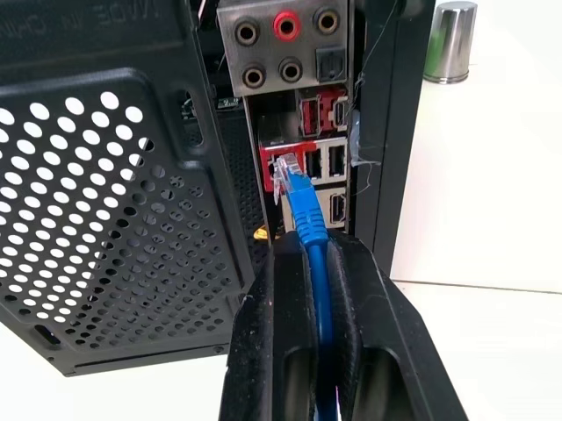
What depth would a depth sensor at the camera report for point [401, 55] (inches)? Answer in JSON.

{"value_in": 4.2}

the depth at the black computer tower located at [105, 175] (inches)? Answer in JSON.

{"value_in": 4.8}

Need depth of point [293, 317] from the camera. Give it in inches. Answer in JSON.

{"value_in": 2.4}

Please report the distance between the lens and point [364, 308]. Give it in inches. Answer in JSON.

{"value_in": 2.5}

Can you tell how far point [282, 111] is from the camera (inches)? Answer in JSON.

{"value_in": 4.9}

